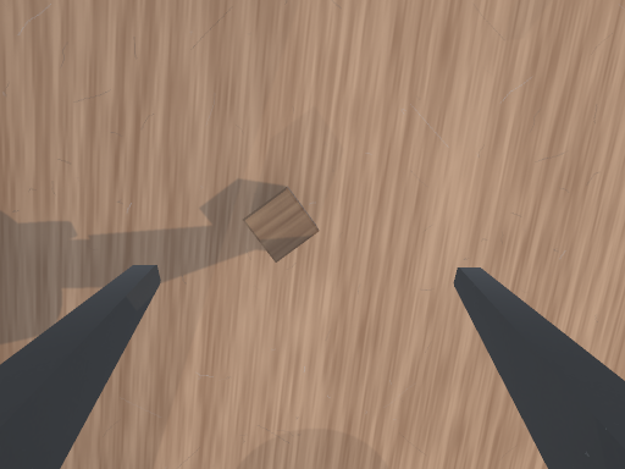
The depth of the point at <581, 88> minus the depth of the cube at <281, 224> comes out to two centimetres.
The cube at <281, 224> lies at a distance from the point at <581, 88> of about sixteen centimetres.
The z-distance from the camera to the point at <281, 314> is seventeen centimetres.
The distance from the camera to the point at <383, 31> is fifteen centimetres.
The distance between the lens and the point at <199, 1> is fifteen centimetres.
